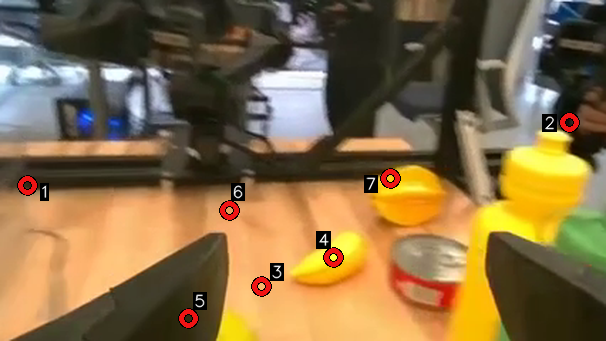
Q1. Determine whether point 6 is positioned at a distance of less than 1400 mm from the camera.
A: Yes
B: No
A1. A

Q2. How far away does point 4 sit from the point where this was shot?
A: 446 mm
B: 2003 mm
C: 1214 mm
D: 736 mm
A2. A

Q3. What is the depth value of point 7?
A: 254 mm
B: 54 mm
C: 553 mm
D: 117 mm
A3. C

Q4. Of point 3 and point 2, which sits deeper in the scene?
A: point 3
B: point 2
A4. B

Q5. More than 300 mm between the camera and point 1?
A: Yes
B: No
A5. A

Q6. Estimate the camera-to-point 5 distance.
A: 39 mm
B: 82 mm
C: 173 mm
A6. B

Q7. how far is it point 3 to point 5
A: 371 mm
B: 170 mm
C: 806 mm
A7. A

